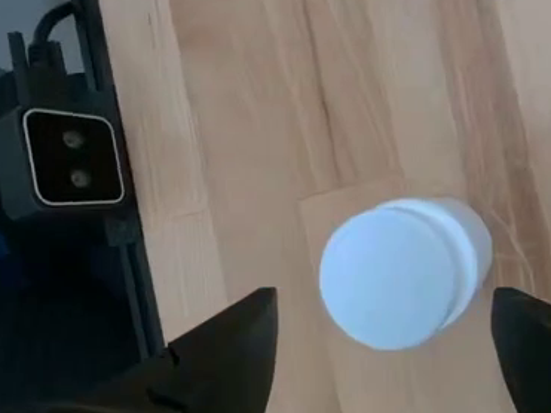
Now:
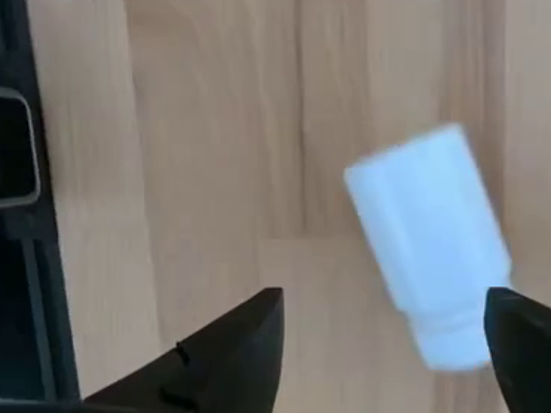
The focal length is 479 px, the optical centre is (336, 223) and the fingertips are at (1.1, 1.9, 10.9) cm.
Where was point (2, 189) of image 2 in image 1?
[94, 192]
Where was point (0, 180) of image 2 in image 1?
[91, 183]
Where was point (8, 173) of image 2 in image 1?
[98, 179]
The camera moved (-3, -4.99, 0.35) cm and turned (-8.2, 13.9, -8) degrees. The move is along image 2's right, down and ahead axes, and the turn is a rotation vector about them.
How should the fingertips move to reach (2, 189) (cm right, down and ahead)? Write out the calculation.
In image 1: (94, 192)
Lens distortion: small
With the camera's turn undone = (94, 192) rotated by (8.2, -13.9, 8) degrees = (-72, 60)
Disparity in y = 60 - 189 = -129 px
Pixels from centre = 60 - 223 = -163 px
Depth = (focal length * move down - pixels from centre * move ahead) / disparity = (479 * (-4.99) - (-163) * 0.35) / (-129) = (-2390.21 - (-57.05)) / (-129) = -2333.16 / (-129) = 18.1 cm
Right of the camera: about -12.8 cm
Down from the camera: about -1.3 cm
Offset = (right, down, depth) - fingertips = (-12.8, -1.3, 18.1) - (1.1, 1.9, 10.9) = (-13.9, -3.2, 7.2) cm
If I closed now, would that point be between the fingertips? no
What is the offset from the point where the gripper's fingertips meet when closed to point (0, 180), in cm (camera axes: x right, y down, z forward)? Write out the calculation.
In image 1: (91, 183)
Lens distortion: small
With the camera's turn undone = (91, 183) rotated by (8.2, -13.9, 8) degrees = (-76, 48)
Disparity in y = 48 - 180 = -132 px
Pixels from centre = 48 - 223 = -175 px
Depth = (focal length * move down - pixels from centre * move ahead) / disparity = (479 * (-4.99) - (-175) * 0.35) / (-132) = (-2390.21 - (-61.25)) / (-132) = -2328.96 / (-132) = 17.6 cm
Right of the camera: about -12.5 cm
Down from the camera: about -1.6 cm
Offset = (right, down, depth) - fingertips = (-12.5, -1.6, 17.6) - (1.1, 1.9, 10.9) = (-13.6, -3.5, 6.7) cm
If I closed now, would that point be between the fingertips? no
